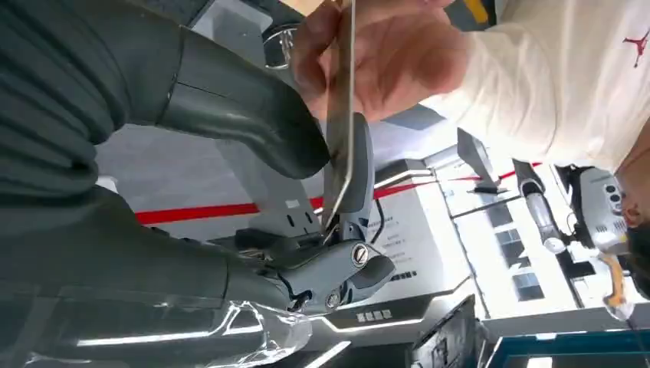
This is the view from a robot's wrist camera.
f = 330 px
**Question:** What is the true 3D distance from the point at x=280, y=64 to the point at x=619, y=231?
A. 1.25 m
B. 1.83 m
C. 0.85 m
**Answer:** B. 1.83 m

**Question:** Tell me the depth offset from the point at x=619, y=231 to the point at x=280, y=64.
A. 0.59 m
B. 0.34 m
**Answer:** A. 0.59 m

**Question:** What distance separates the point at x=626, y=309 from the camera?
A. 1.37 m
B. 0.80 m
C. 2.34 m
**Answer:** A. 1.37 m

